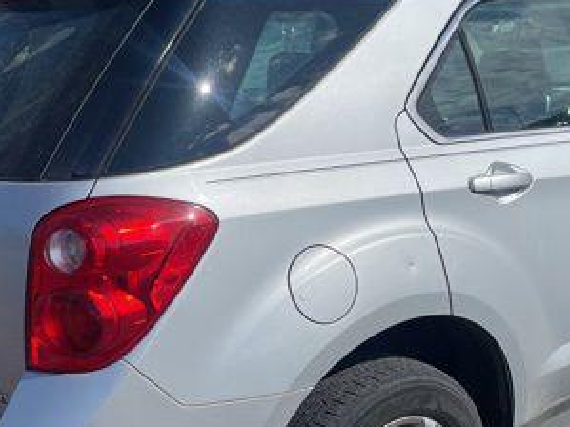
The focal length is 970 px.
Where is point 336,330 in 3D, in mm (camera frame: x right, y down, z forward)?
(120, 274, 2243)

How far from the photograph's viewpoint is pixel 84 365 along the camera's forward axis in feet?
6.71

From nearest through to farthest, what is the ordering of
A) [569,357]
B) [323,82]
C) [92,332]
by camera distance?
[92,332], [323,82], [569,357]

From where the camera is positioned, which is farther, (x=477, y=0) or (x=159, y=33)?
(x=477, y=0)

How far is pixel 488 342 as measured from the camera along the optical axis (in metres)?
2.68

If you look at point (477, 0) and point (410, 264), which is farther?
point (477, 0)

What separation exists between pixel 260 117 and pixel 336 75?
0.27 meters

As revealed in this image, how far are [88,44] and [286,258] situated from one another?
2.33 feet

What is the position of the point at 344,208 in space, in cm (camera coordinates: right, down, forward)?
(14, -1, 232)

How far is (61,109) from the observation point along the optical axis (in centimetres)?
226

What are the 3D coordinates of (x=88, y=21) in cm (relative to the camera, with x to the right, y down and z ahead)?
(-48, -47, 242)

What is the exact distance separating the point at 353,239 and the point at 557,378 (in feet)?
3.30

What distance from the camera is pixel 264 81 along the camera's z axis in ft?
7.76

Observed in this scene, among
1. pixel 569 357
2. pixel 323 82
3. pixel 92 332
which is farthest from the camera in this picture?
pixel 569 357

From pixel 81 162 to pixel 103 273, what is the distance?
0.88 ft

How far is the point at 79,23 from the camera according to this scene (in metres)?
2.44

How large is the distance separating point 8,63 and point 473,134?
1.27 meters

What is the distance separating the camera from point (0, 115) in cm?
243

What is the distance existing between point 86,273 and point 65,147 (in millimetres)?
313

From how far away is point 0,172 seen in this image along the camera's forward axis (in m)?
2.26

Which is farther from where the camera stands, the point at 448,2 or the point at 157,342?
the point at 448,2

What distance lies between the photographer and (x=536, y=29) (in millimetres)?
3078

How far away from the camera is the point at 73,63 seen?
234 centimetres
